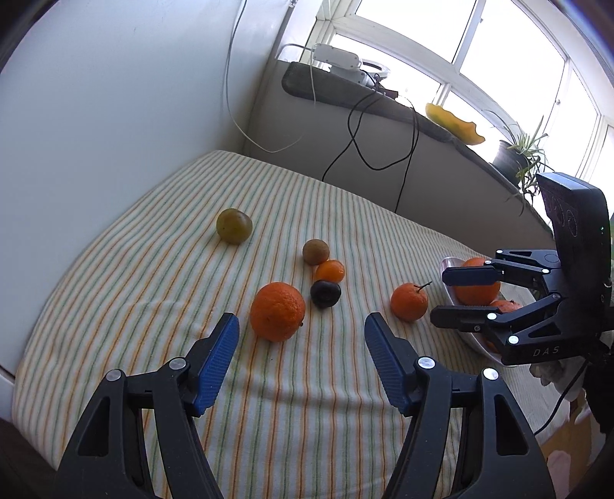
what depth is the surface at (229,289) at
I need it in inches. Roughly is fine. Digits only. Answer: 7
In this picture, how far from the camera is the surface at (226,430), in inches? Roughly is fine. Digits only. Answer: 4
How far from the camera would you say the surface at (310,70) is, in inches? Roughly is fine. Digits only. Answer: 16
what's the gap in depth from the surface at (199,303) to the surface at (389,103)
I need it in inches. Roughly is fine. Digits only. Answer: 10
